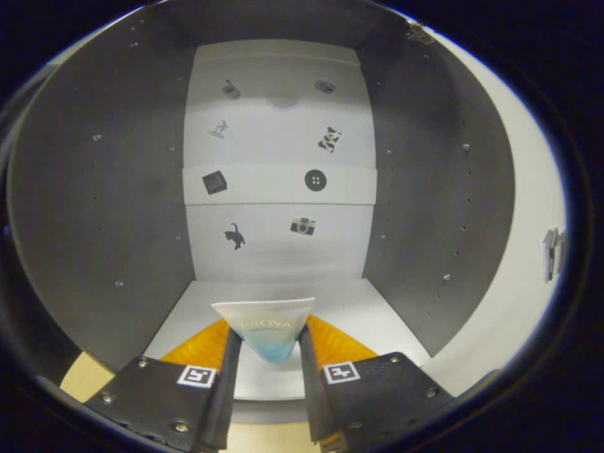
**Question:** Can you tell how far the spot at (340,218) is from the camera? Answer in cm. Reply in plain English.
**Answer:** Relative to the camera, the spot at (340,218) sits at a depth of 35.8 cm.

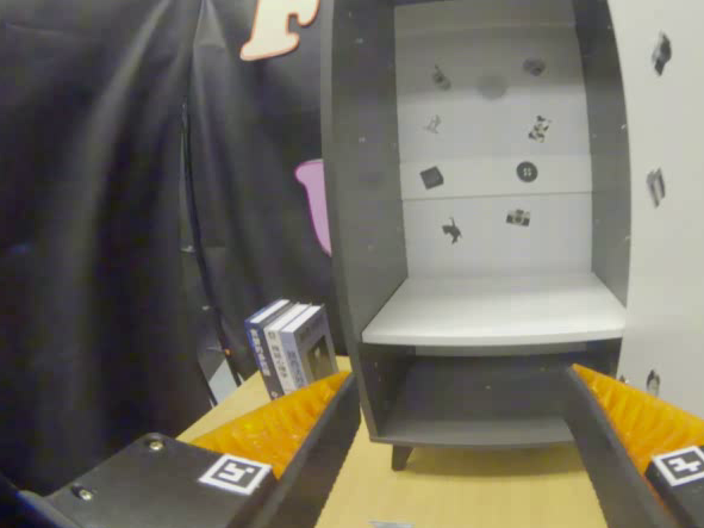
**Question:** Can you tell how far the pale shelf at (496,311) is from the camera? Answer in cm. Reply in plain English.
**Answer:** Relative to the camera, the pale shelf at (496,311) sits at a depth of 48.9 cm.

